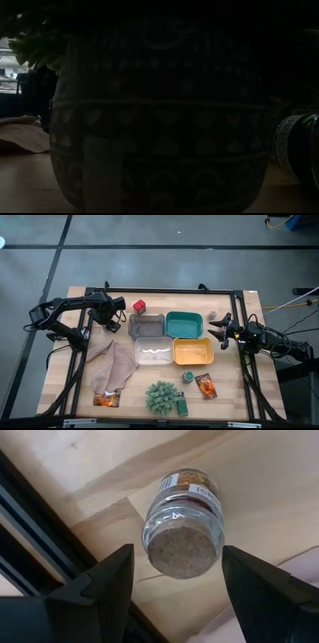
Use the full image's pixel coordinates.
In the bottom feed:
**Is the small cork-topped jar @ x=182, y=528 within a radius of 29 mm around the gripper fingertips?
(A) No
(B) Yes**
(B) Yes

